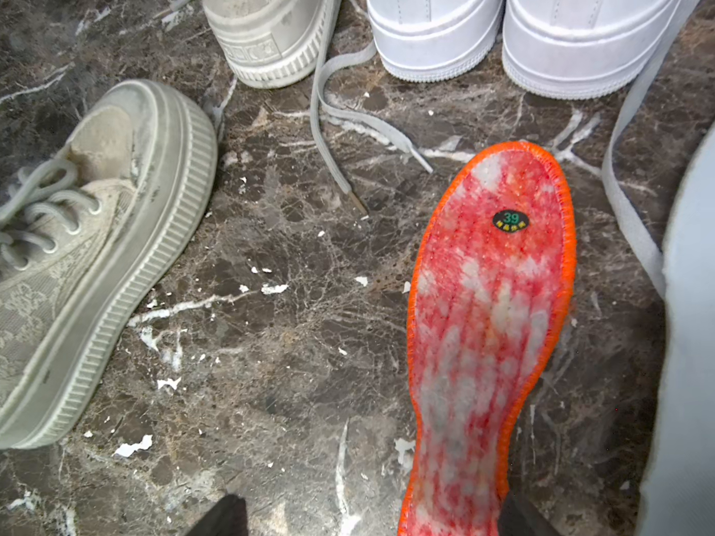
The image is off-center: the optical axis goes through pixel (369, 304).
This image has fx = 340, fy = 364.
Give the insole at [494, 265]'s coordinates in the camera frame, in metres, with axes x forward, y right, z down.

(0.169, 0.062, -0.022)

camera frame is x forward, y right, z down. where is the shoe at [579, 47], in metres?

(0.153, 0.094, -0.111)

